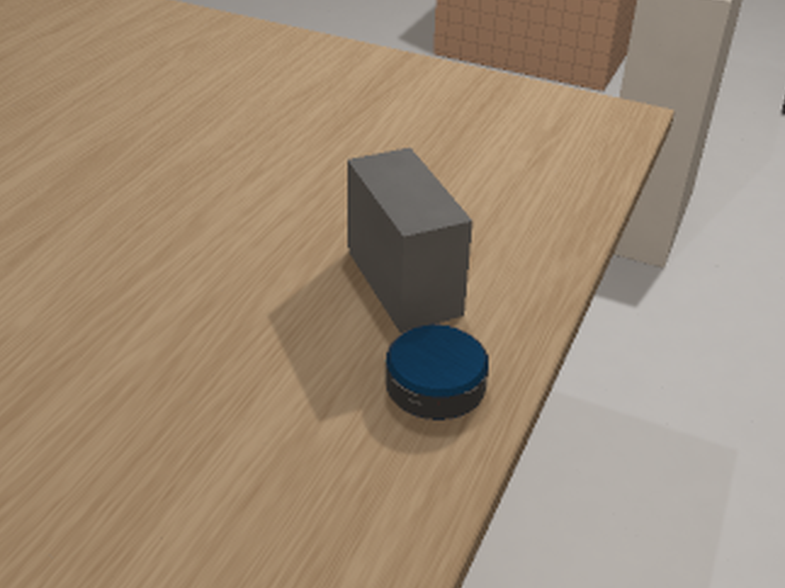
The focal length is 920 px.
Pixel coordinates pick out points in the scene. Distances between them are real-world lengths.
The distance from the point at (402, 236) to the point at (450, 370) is 11.8 cm.
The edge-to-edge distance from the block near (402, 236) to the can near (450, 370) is 3.0 cm.
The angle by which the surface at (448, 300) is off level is 90 degrees.
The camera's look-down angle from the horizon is 39 degrees.
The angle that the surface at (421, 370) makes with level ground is 1 degree.
